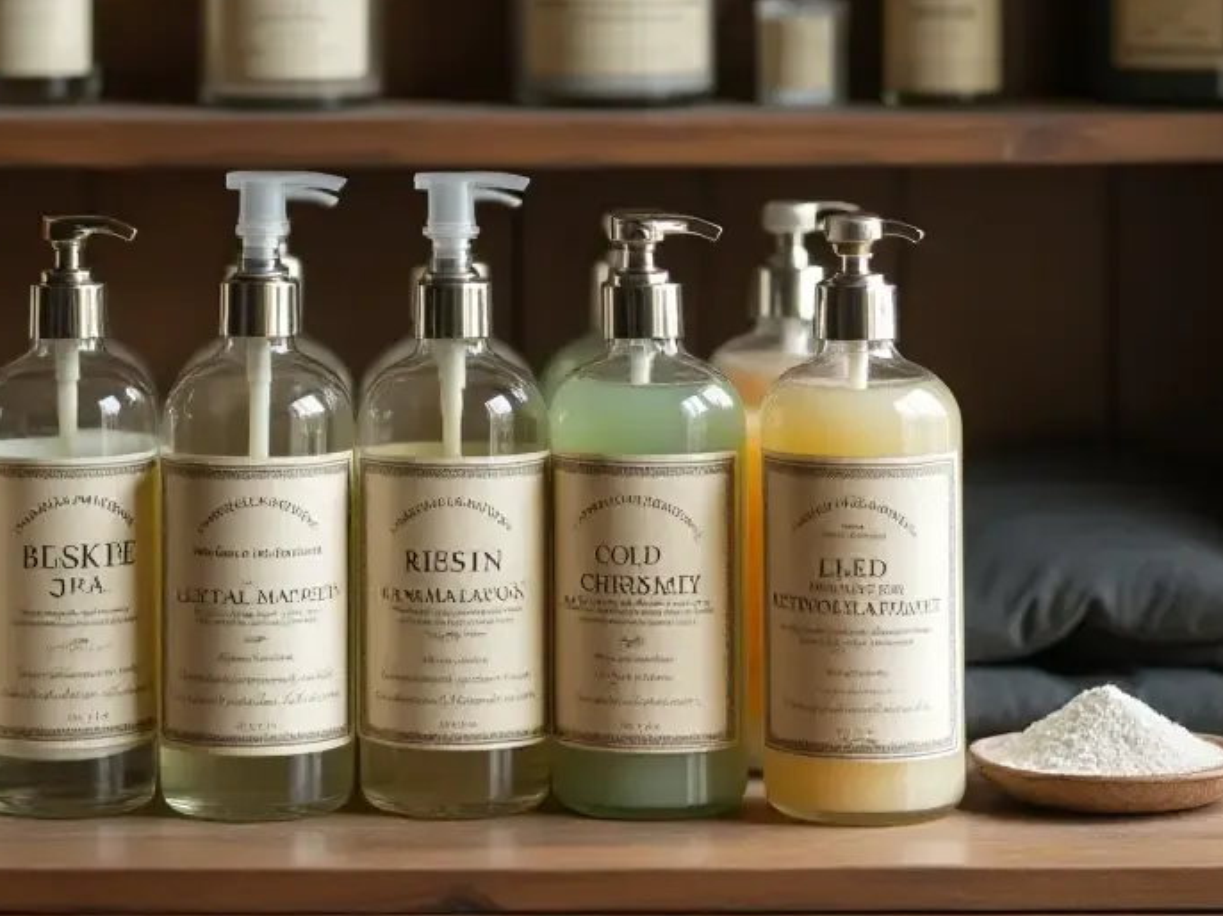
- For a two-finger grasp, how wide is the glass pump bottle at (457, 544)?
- about 0.06 meters
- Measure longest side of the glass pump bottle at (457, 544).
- about 0.23 meters
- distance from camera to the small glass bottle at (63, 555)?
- about 1.48 meters
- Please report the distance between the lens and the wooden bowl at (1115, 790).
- about 1.46 meters
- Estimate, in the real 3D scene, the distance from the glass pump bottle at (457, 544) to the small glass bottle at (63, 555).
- about 0.14 meters
